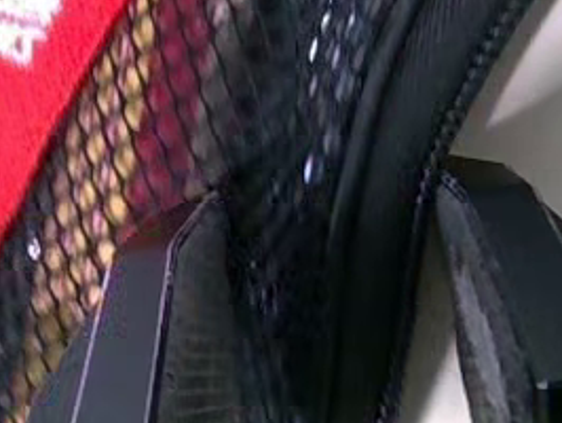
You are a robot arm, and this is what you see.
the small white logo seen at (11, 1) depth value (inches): 5
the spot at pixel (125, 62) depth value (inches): 4
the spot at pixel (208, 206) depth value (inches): 4
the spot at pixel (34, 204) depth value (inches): 5
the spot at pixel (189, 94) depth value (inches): 4
